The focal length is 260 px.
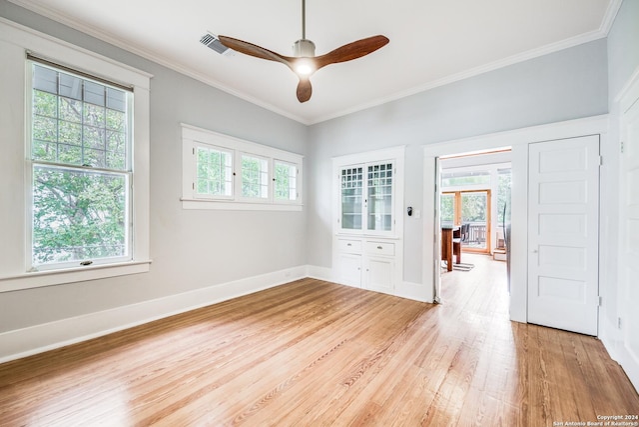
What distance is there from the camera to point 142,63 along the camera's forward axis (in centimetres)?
306

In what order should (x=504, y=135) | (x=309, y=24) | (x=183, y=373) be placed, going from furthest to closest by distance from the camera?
(x=504, y=135) > (x=309, y=24) > (x=183, y=373)

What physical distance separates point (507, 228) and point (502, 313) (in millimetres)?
1273

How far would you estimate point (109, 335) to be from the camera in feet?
8.94

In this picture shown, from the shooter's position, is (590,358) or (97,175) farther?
(97,175)

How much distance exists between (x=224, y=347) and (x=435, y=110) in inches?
158

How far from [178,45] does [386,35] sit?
2340mm

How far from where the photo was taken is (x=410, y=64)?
10.8 ft

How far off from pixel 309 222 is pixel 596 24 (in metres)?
4.54

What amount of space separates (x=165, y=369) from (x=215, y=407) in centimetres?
72

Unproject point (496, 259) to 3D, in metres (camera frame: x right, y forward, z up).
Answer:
(4.88, 7.12, -1.26)

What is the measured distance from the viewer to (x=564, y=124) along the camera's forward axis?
283cm

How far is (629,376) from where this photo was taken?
201 cm

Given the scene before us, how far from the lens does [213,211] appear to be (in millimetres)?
3730

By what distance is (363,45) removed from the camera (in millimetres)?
2129

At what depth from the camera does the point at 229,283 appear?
3.90m

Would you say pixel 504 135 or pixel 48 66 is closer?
pixel 48 66

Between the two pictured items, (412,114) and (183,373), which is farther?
(412,114)

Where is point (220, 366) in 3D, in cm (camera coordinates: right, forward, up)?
(-85, 221, -130)

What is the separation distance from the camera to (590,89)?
108 inches

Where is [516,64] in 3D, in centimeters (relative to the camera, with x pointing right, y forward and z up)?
(239, 314, 181)

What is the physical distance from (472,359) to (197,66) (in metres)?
4.50

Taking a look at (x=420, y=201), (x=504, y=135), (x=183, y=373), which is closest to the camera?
(x=183, y=373)
